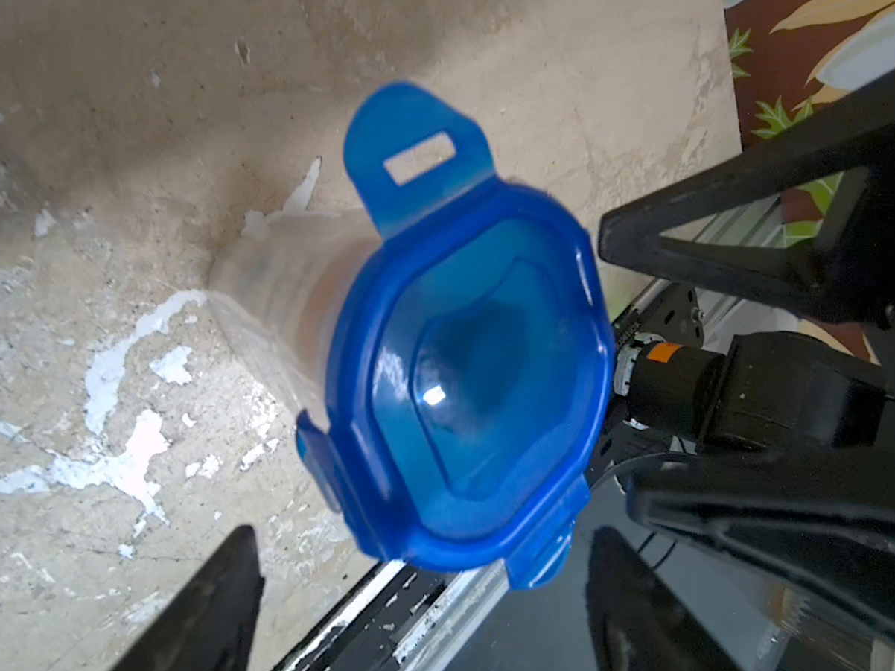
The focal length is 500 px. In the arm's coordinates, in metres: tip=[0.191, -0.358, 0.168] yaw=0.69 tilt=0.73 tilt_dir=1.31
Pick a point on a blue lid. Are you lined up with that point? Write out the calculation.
Blue lid: pixel (470, 352)
Going straight down, the gripper lands at: (396, 532)
Gap right in the image ≈ 0.020 m
Gap up in the image ≈ 0.033 m
Image right, in the arm's axes = (cos(yaw), sin(yaw)) = (cos(0.69), sin(0.69)) = (0.771, 0.637)
Image up, in the arm's axes = (-sin(yaw), cos(yaw)) = (-0.637, 0.771)
Move = gap right · image right + gap up · image up = 0.020 · (0.771, 0.637) + 0.033 · (-0.637, 0.771) = (-0.006, 0.038) m
Target = tip + move = (0.191, -0.358) + (-0.006, 0.038) = (0.185, -0.320) m
Length of the move = √((-0.006)² + 0.038²) = 0.038 m
Lined up (within 0.02 m)? 0.038 ≥ 0.02, so no
